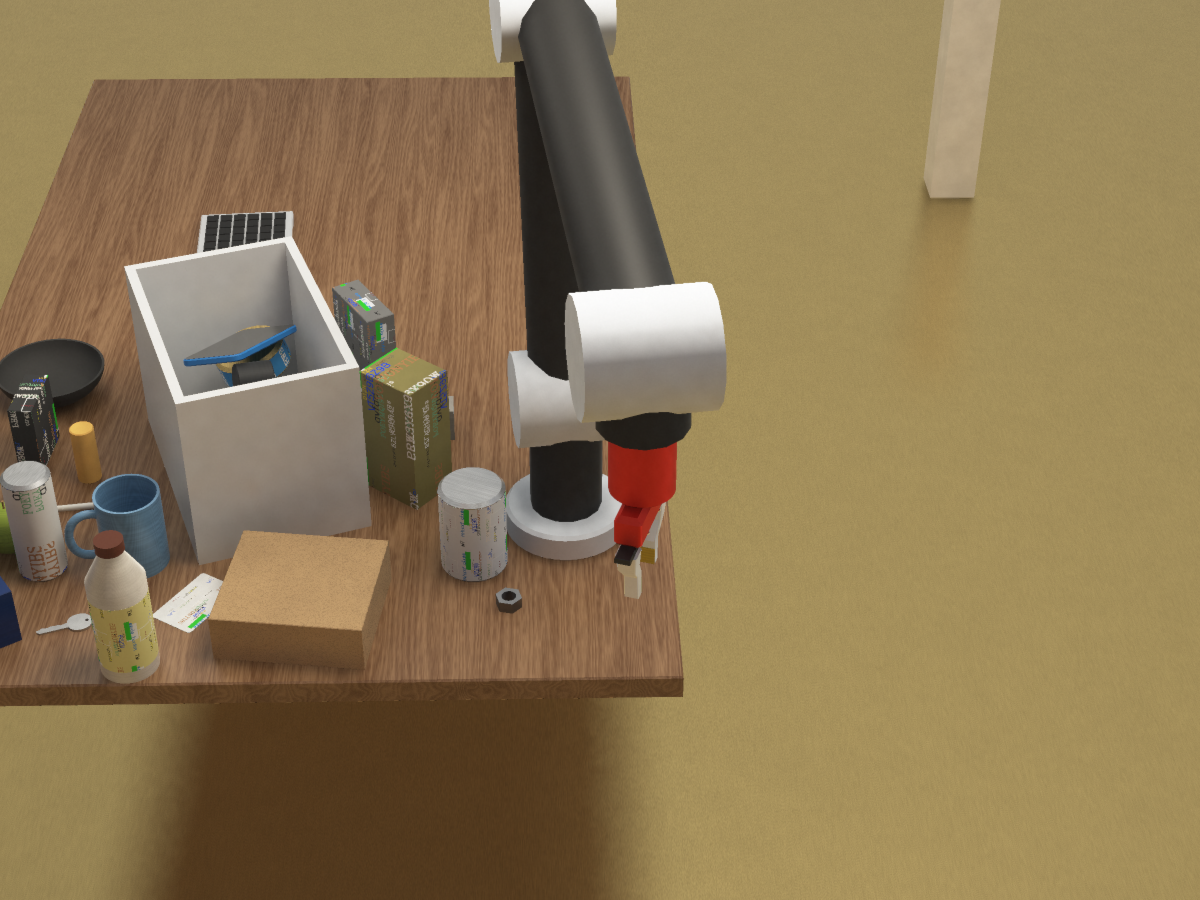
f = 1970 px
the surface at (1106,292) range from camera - 12.8 feet
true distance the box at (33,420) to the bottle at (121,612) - 1.3 feet
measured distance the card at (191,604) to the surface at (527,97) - 2.2 feet
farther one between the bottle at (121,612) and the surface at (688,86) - the surface at (688,86)
